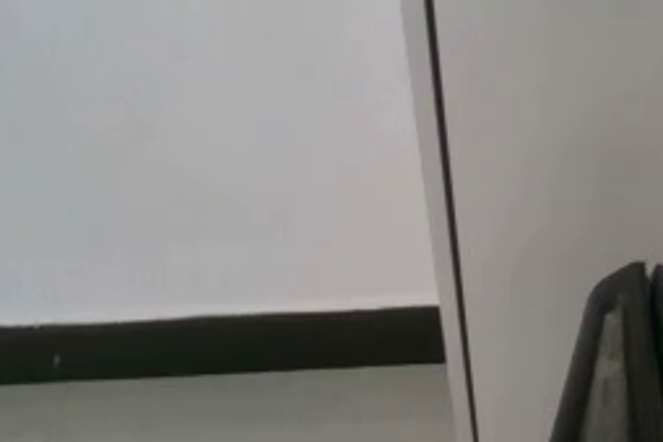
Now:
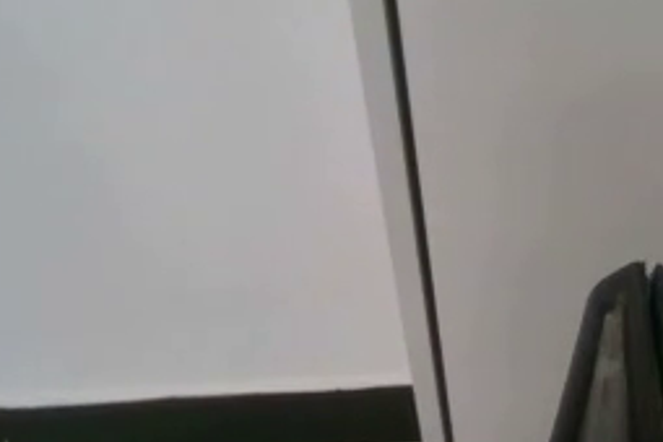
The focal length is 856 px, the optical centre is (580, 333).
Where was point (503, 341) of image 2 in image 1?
[510, 181]
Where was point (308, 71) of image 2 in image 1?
[337, 7]
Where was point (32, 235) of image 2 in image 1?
[90, 159]
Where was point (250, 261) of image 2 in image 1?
[282, 185]
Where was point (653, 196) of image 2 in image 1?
[628, 52]
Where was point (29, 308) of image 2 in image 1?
[84, 228]
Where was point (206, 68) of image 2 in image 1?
[249, 4]
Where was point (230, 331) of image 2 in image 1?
[262, 252]
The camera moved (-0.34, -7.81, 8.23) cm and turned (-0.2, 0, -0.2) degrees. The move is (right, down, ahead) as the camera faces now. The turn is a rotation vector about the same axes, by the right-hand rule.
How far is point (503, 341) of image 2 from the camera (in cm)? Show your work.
Same point in image 1: (510, 181)
Lens distortion: small
With the camera's turn undone = (510, 181) rotated by (0.2, 0, 0.2) degrees = (510, 178)
Parallax in y = 178 - 341 = -163 px
Pixels from centre = 178 - 333 = -155 px
Depth = (focal length * move down - pixels from centre * move ahead) / parallax = (856 * (-7.81) - (-155) * 8.23) / (-163) = (-6685.36 - (-1275.65)) / (-163) = -5409.71 / (-163) = 33.2 cm
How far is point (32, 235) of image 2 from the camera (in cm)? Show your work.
Same point in image 1: (90, 159)
Lens distortion: small
With the camera's turn undone = (90, 159) rotated by (0.2, 0, 0.2) degrees = (90, 154)
Parallax in y = 154 - 235 = -81 px
Pixels from centre = 154 - 333 = -179 px
Depth = (focal length * move down - pixels from centre * move ahead) / parallax = (856 * (-7.81) - (-179) * 8.23) / (-81) = (-6685.36 - (-1473.17)) / (-81) = -5212.19 / (-81) = 64.3 cm
